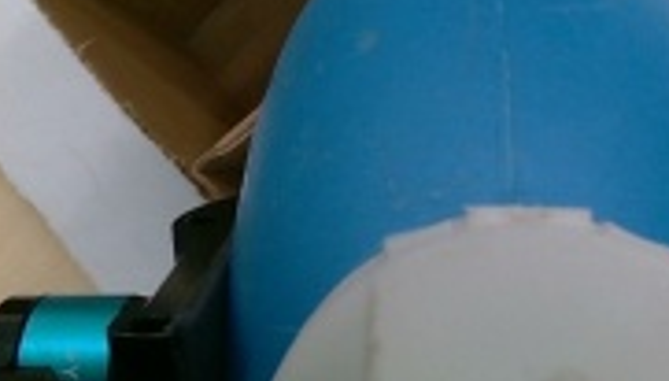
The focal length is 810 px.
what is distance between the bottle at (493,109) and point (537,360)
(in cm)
3.2 centimeters

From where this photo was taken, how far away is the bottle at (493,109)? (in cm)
8.2 centimeters

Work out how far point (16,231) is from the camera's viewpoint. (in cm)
44.0 centimeters

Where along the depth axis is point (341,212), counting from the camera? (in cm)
8.3 centimeters

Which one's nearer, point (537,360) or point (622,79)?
point (537,360)

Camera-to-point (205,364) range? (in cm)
8.7 centimeters

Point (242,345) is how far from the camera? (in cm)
9.0 centimeters

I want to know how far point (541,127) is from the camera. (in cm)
8.0 centimeters

